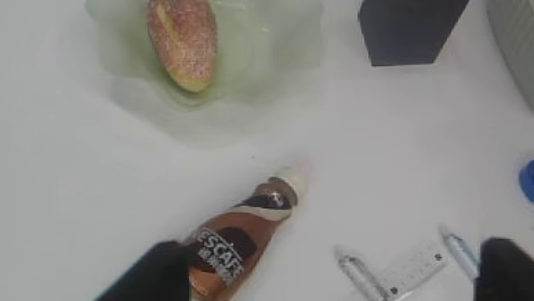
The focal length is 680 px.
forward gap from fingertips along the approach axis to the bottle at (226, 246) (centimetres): 34.1
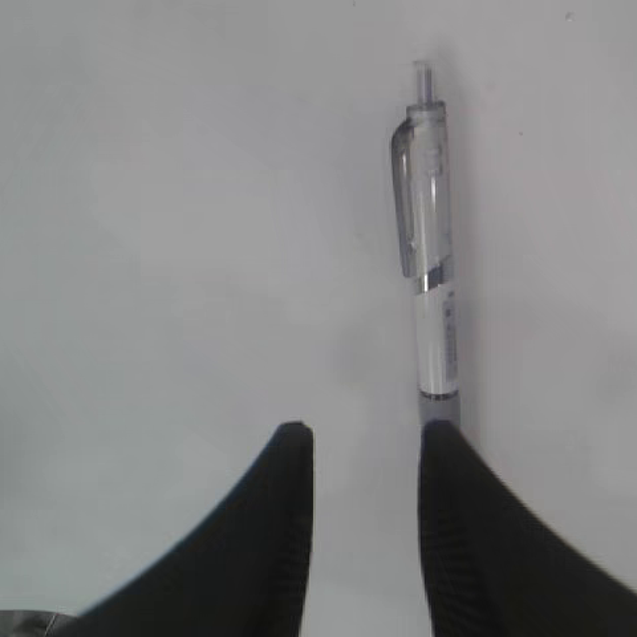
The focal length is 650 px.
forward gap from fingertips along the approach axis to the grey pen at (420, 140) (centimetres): 8.3
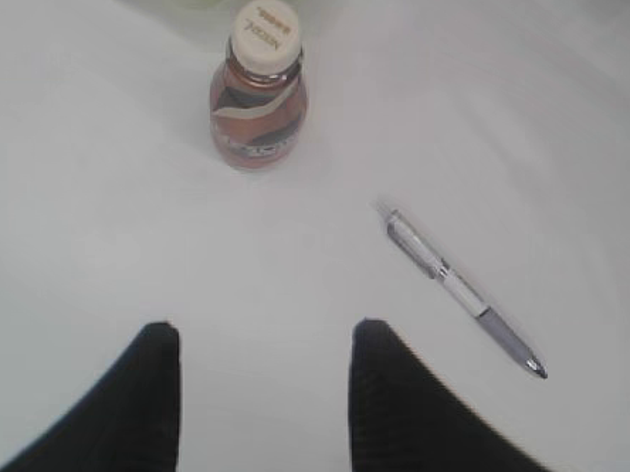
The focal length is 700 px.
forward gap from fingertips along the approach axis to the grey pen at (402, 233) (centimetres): 31.3
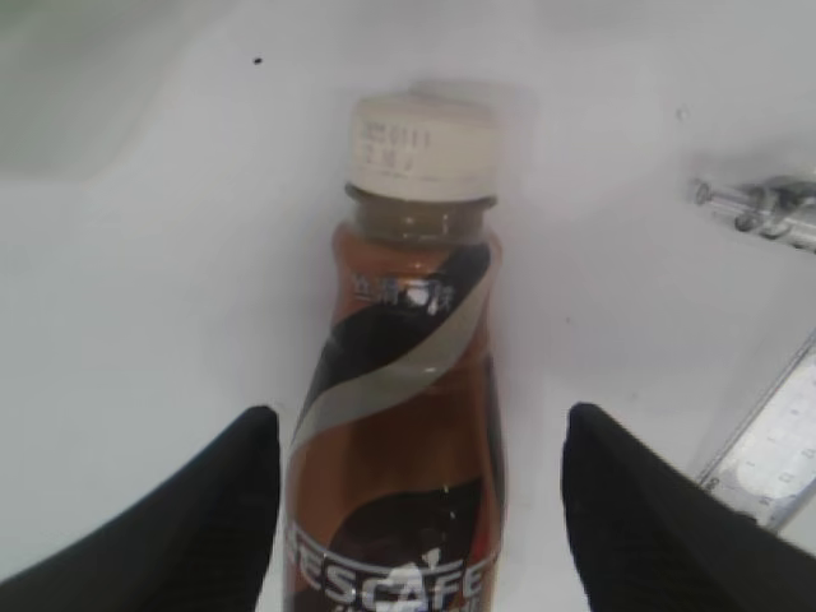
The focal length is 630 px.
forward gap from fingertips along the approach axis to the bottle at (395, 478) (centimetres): 1.0
